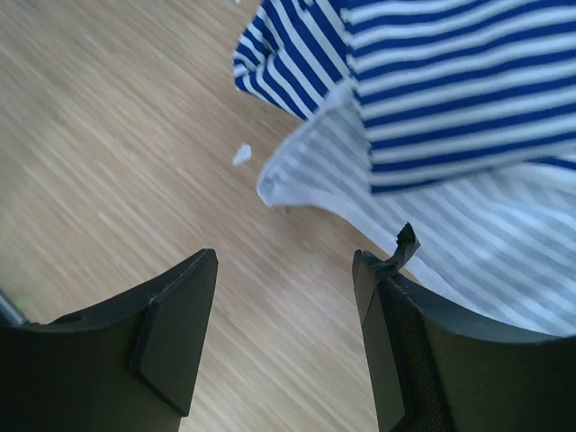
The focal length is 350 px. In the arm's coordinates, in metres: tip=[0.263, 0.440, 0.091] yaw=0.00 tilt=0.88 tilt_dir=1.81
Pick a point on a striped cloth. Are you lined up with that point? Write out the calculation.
Striped cloth: at (436, 103)
Going straight down, the gripper lands at: (316, 241)
Error right in the picture ≈ 0.061 m
Error up in the picture ≈ 0.064 m
Picture right, in the arm's axes = (cos(yaw), sin(yaw)) = (cos(0.00), sin(0.00)) = (1.000, 0.000)
Picture up, in the arm's axes = (-sin(yaw), cos(yaw)) = (0.000, 1.000)
Move = error right · picture right + error up · picture up = 0.061 · (1.000, 0.000) + 0.064 · (0.000, 1.000) = (0.061, 0.064) m
Goal = tip + move = (0.263, 0.440) + (0.061, 0.064) = (0.324, 0.504) m
Length of the move = √(0.061² + 0.064²) = 0.088 m
Lined up (within 0.02 m)? 0.088 ≥ 0.02, so no
